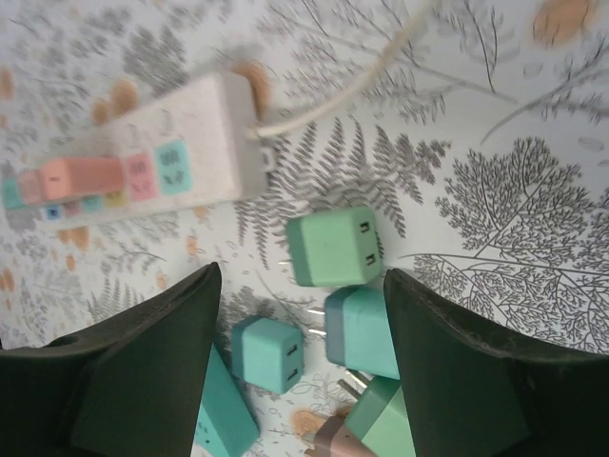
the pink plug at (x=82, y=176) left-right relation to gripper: Left
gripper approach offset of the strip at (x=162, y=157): 12.5 centimetres
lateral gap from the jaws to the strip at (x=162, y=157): Left by 10.1 centimetres
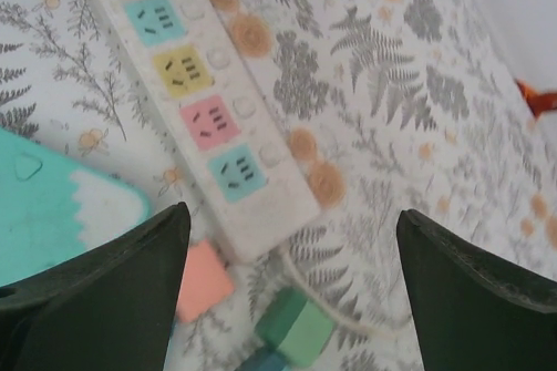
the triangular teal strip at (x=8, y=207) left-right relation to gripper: Left
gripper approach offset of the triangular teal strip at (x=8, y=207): 5.3 centimetres
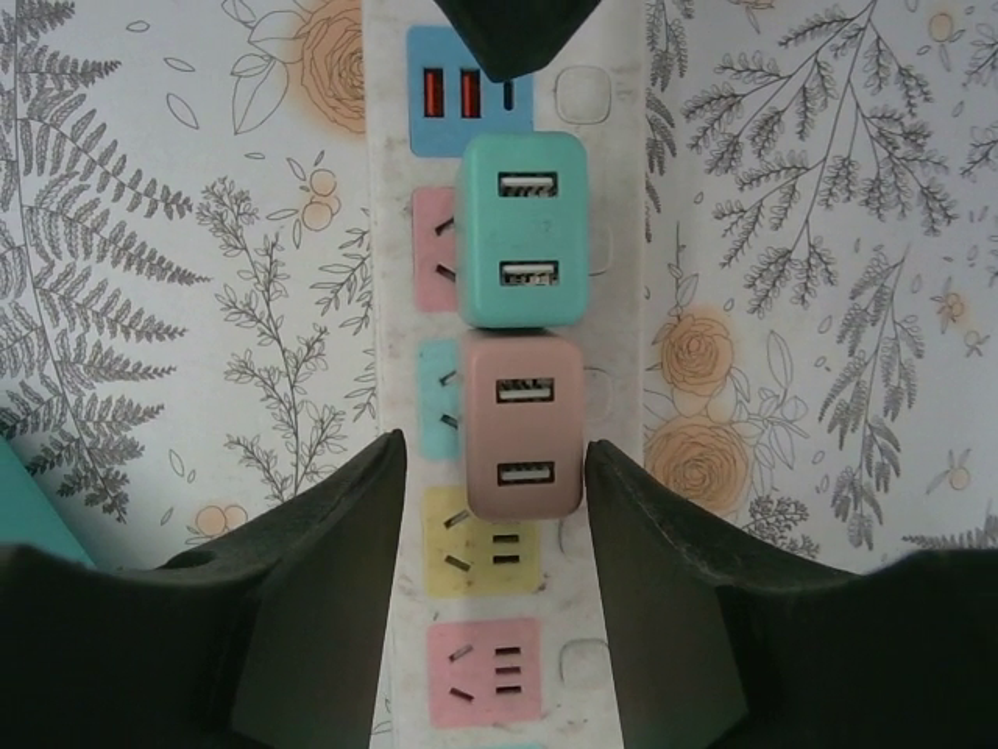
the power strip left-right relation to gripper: Right
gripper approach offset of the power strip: 4.5 centimetres
